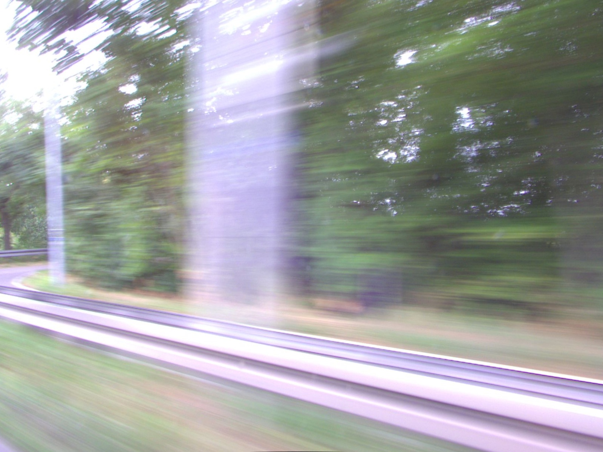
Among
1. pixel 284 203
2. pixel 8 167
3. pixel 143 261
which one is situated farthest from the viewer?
pixel 284 203

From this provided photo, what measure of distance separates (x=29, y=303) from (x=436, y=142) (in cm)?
855

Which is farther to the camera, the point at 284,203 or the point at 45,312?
the point at 284,203

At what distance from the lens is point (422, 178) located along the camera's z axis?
10.7 metres

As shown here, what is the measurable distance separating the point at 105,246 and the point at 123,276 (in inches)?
58.6

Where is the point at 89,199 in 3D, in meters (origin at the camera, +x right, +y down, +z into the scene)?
(-6.93, -0.82, 12.04)

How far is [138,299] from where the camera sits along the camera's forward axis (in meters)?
8.34

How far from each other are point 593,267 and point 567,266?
4.46 ft

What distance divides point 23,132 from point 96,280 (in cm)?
586

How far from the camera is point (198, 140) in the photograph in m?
7.64

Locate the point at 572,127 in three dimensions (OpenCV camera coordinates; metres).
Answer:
(4.42, -1.55, 6.13)

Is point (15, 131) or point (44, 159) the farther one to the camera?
point (15, 131)

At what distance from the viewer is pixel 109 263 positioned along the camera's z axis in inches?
414

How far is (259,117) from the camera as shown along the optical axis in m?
2.73

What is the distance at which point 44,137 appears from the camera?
42.8 feet

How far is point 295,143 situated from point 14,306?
15.7 ft

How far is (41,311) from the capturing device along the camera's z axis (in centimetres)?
443

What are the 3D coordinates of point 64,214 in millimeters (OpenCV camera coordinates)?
(-7858, -351, 12183)

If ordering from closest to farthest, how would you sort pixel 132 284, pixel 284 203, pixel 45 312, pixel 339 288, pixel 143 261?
pixel 45 312 → pixel 339 288 → pixel 143 261 → pixel 132 284 → pixel 284 203

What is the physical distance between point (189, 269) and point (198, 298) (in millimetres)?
2038

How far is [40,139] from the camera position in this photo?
13596 mm

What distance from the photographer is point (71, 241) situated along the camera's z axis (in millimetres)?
12728

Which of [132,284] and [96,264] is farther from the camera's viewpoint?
[96,264]
